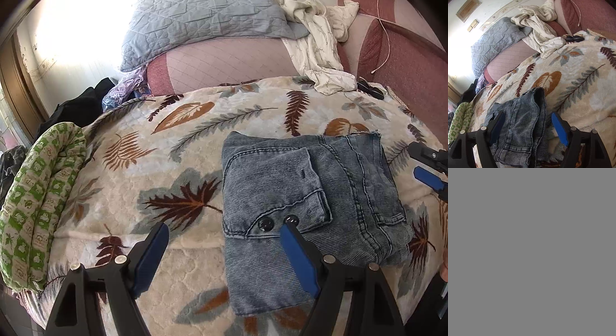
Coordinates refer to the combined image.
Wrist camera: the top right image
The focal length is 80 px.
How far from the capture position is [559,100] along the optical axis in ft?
0.65

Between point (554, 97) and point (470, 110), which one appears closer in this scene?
point (554, 97)

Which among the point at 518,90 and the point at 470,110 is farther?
the point at 470,110

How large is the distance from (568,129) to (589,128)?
0.08 metres

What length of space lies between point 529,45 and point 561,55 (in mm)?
263

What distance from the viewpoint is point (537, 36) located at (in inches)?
18.16

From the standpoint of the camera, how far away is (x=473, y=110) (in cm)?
54.5

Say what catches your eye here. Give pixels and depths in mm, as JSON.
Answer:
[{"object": "pants", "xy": [521, 123], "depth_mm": 160}]

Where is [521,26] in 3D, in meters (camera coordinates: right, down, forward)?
(-0.071, -0.435, 0.482)

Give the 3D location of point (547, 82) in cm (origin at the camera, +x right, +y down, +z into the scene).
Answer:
(5.5, -0.7, 27.9)

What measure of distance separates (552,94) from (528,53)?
0.41 metres

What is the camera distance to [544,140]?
0.414 feet

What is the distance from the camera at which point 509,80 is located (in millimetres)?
492

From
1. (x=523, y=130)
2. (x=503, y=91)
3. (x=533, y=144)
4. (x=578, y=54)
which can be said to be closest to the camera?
(x=533, y=144)

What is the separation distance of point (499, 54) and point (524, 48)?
0.22m

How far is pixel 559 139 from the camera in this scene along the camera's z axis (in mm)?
126

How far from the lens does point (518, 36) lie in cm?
47.3

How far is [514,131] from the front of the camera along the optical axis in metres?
0.15
